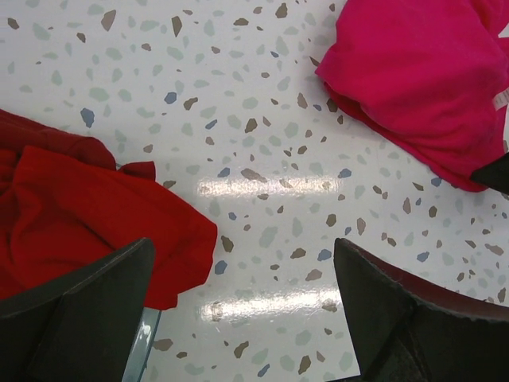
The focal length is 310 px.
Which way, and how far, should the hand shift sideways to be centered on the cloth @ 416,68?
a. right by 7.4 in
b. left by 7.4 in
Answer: a
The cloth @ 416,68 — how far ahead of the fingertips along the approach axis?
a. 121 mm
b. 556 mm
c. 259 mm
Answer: c
